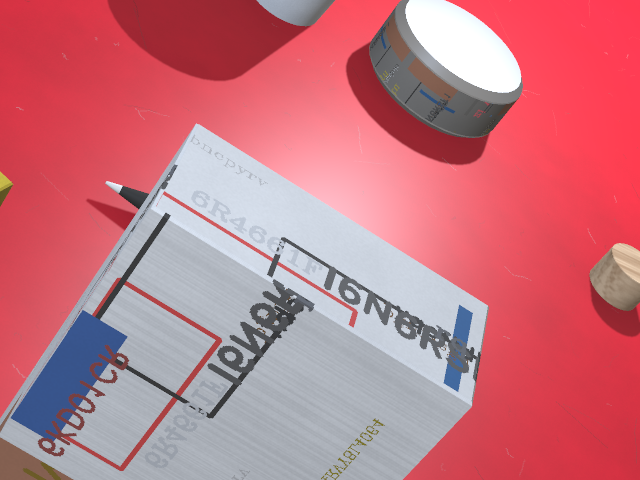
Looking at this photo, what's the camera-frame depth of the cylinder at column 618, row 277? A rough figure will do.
80 cm
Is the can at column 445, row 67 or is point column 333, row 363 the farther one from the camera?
the can at column 445, row 67
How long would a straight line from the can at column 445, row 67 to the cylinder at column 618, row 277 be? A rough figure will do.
14 cm
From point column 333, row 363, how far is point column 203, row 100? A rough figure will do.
38 cm
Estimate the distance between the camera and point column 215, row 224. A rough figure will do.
36 cm
